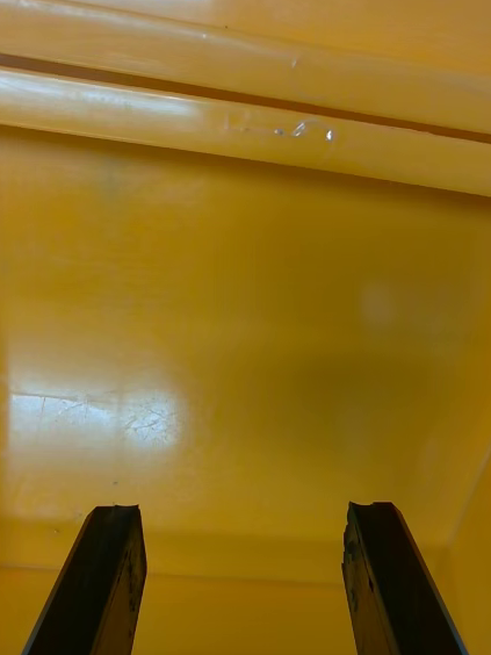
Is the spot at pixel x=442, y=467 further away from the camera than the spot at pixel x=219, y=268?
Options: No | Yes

Yes

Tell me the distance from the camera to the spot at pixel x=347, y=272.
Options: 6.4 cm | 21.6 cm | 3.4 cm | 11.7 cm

21.6 cm

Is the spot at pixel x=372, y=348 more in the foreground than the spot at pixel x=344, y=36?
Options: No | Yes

No

